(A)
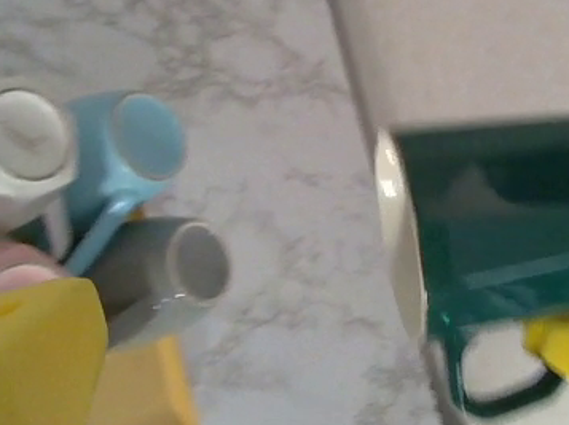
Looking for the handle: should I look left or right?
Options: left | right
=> right
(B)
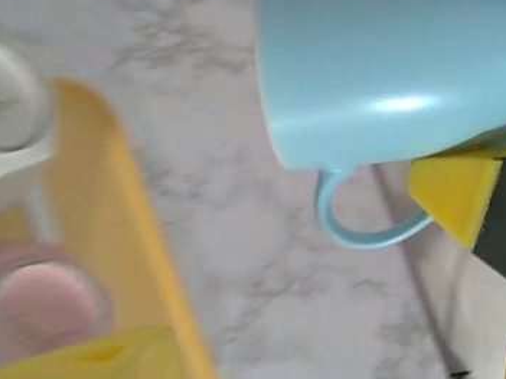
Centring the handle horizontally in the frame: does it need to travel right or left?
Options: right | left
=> left
